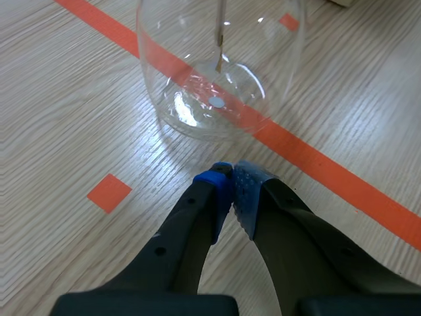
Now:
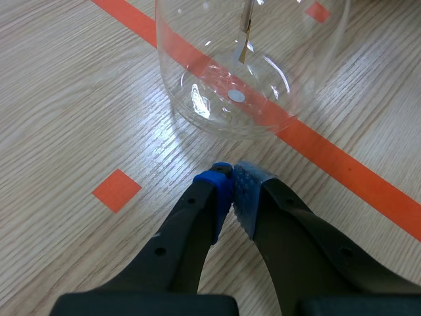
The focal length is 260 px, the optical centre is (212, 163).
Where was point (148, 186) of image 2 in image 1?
[138, 188]
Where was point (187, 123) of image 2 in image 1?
[172, 129]
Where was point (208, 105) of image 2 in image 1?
[191, 112]
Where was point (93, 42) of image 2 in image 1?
[83, 57]
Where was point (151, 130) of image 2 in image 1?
[139, 136]
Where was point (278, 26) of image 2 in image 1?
[254, 36]
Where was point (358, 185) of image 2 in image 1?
[328, 179]
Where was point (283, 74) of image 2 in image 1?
[258, 81]
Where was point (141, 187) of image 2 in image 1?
[131, 189]
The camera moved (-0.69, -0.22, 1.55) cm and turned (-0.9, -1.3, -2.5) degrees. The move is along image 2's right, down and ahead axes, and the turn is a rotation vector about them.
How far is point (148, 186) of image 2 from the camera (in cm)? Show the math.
Match in image 1: (138, 188)
Lens distortion: small
With the camera's turn undone = (138, 188) rotated by (0.9, 1.3, 2.5) degrees = (144, 181)
Parallax in y = 181 − 186 = -5 px, too small to triangulate
Depth ≈ 14.8 cm
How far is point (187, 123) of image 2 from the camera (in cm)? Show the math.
Match in image 1: (172, 129)
Lens distortion: small
With the camera's turn undone = (172, 129) rotated by (0.9, 1.3, 2.5) degrees = (180, 123)
Parallax in x = 180 − 187 = -7 px, too small to triangulate
Depth ≈ 16.6 cm
